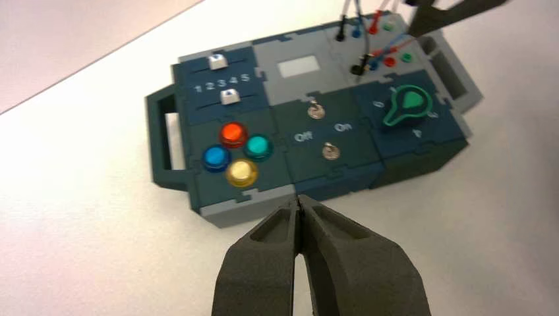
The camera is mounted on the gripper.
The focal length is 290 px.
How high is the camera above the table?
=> 0.374 m
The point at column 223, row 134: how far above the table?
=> 0.095 m
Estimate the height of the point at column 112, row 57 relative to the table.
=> 0.000 m
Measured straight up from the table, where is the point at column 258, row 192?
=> 0.086 m
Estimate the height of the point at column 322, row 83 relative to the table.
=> 0.085 m
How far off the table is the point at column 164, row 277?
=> 0.000 m
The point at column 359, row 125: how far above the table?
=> 0.086 m
